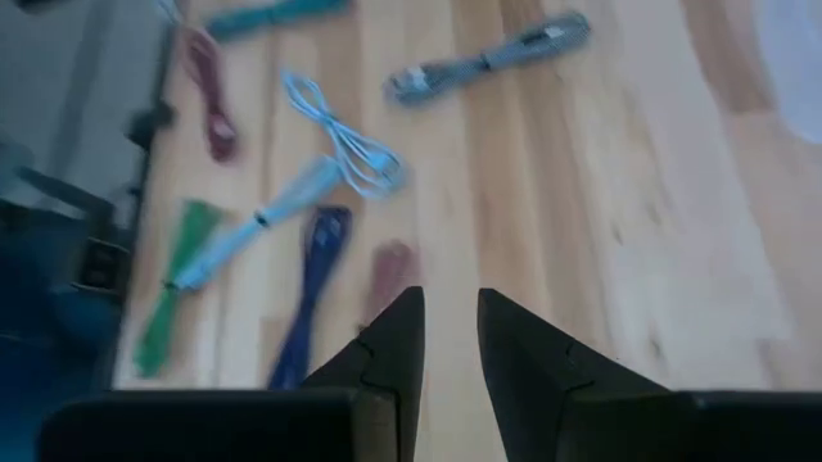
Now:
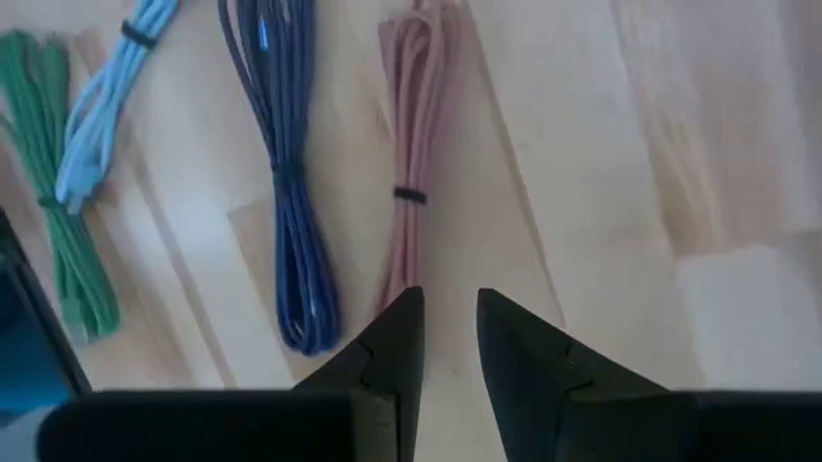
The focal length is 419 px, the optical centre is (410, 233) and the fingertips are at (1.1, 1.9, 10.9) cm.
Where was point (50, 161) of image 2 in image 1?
[180, 262]
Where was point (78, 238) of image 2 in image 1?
[171, 309]
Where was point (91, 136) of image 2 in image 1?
[210, 258]
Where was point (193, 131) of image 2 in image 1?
[264, 273]
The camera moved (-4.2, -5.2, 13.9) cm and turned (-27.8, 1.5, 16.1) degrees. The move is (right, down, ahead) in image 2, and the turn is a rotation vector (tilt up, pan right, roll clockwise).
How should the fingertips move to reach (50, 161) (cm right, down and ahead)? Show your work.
Match in image 1: (180, 262)
Lens distortion: small
With the camera's turn undone = (180, 262) rotated by (27.8, -1.5, -16.1) degrees = (142, 122)
Shift in x = 142 - 50 = 92 px
Pixels from centre = 142 - 410 = -268 px
Depth = (focal length × move right - pixels from centre × move ahead) / shift = (419 × (-4.2) - (-268) × 13.9) / 92 = (-1759.8 - (-3725.2)) / 92 = 1965.4 / 92 = 21.4 cm
Right of the camera ≈ -18.6 cm
Down from the camera ≈ -3.8 cm
From the fingertips = (right, down, depth) - fingertips = (-18.6, -3.8, 21.4) - (1.1, 1.9, 10.9) = (-19.7, -5.7, 10.5) cm
Between the fingers? no
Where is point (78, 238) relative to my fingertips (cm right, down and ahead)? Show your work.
Match in image 1: (171, 309)
Lens distortion: small
With the camera's turn undone = (171, 309) rotated by (27.8, -1.5, -16.1) degrees = (160, 171)
Shift in x = 160 - 78 = 82 px
Pixels from centre = 160 - 410 = -250 px
Depth = (focal length × move right - pixels from centre × move ahead) / shift = (419 × (-4.2) - (-250) × 13.9) / 82 = (-1759.8 - (-3475)) / 82 = 1715.2 / 82 = 20.9 cm
Right of the camera ≈ -16.8 cm
Down from the camera ≈ 0.2 cm
From the fingertips = (right, down, depth) - fingertips = (-16.8, 0.2, 20.9) - (1.1, 1.9, 10.9) = (-17.9, -1.7, 10.0) cm
Between the fingers? no
